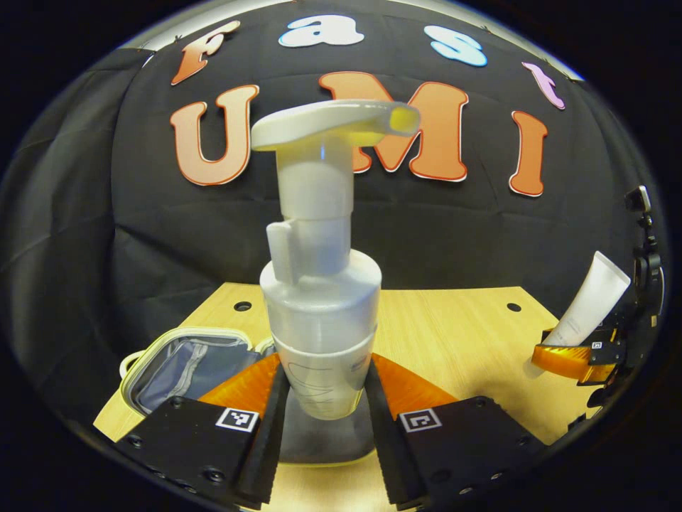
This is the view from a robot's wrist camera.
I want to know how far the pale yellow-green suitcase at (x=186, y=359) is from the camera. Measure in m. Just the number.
0.349
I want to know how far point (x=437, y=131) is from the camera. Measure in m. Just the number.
0.447
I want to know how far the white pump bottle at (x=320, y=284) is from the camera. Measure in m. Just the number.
0.077
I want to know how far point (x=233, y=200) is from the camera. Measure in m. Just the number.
0.552
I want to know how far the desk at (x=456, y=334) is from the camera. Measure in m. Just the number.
0.524
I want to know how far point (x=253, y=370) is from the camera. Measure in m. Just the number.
0.109
